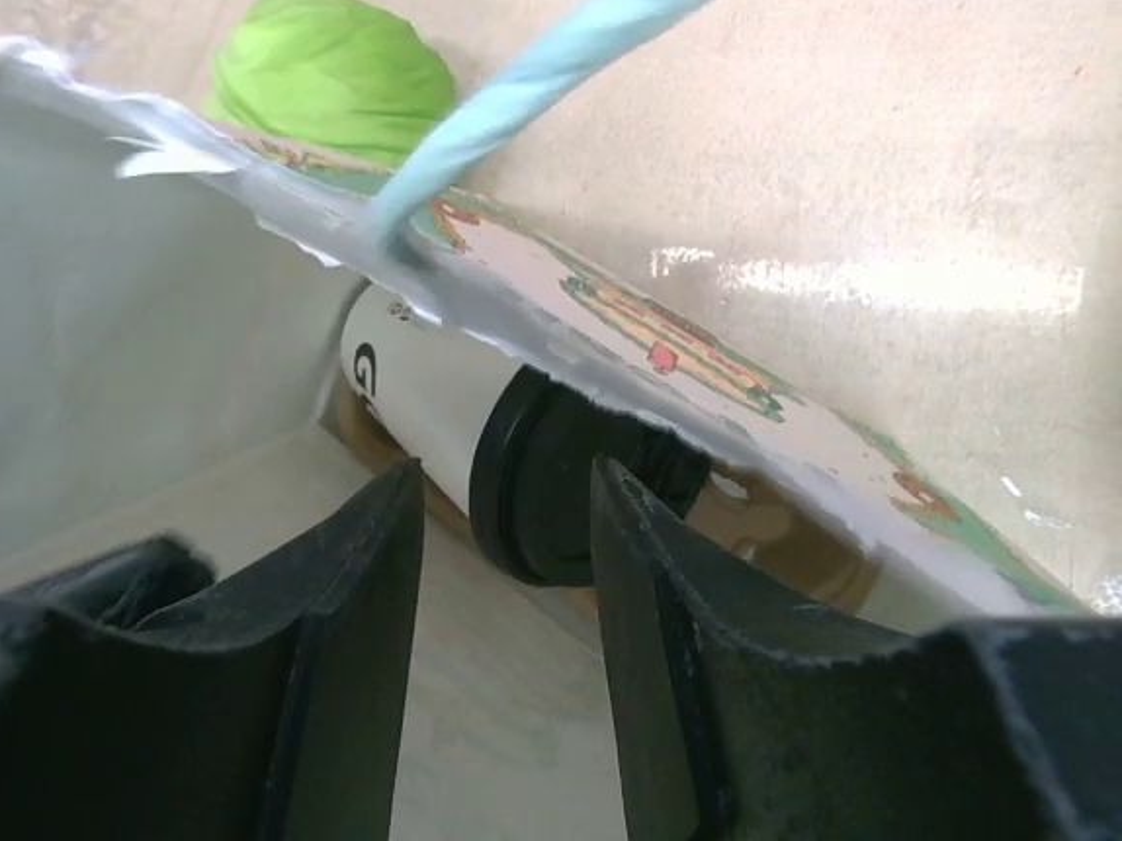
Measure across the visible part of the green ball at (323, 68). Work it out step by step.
Physical size ≈ 8.2 cm
Edges: (227, 43), (451, 103)
Size in the image = √((451 − 227)² + (103 − 43)²) = 232 px
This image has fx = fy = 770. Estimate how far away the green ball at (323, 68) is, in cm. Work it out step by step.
Depth = focal length × physical size ÷ size in the image = 770 × 8.2 ÷ 232 = 27.2 cm
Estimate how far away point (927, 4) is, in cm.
29.5
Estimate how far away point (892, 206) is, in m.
0.30
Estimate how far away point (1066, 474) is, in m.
0.30
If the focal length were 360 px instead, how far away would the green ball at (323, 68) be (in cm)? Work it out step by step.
Depth = focal length × physical size ÷ size in the image = 360 × 8.2 ÷ 232 = 12.7 cm
